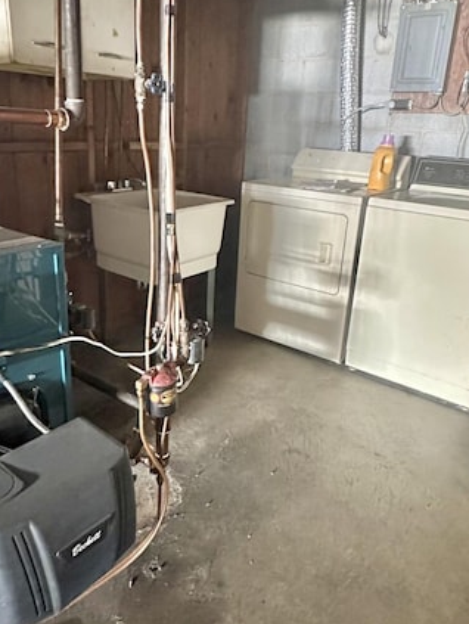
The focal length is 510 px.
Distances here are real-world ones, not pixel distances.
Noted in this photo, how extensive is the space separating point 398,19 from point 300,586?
2.84 m

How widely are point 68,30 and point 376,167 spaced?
68.2 inches

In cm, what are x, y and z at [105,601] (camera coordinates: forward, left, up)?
(146, 37, -81)

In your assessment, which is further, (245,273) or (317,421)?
(245,273)

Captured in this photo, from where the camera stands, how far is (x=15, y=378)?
139 centimetres

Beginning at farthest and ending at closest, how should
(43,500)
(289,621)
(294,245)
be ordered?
1. (294,245)
2. (289,621)
3. (43,500)

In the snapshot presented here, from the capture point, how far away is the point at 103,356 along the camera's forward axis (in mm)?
2782

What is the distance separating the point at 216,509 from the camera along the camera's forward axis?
1.81m

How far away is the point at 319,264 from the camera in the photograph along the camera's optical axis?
272cm

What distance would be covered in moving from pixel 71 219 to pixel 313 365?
4.95ft

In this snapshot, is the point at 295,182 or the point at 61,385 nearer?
the point at 61,385

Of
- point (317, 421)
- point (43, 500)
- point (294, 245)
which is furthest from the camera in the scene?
point (294, 245)

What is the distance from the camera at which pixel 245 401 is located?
8.06 feet

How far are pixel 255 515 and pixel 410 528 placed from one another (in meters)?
0.53

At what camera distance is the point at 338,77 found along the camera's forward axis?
3.10m

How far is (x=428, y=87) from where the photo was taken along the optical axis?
281 centimetres

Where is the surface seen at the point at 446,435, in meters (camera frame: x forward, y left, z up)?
(2.30, -0.93, -0.54)

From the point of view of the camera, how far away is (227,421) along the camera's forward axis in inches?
90.5

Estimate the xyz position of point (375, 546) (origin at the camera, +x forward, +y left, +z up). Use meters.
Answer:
(1.70, -0.46, -0.76)

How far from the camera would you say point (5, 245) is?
1355mm

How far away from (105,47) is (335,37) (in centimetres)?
165

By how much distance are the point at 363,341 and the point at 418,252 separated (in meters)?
0.53

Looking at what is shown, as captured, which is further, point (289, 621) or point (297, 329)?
point (297, 329)
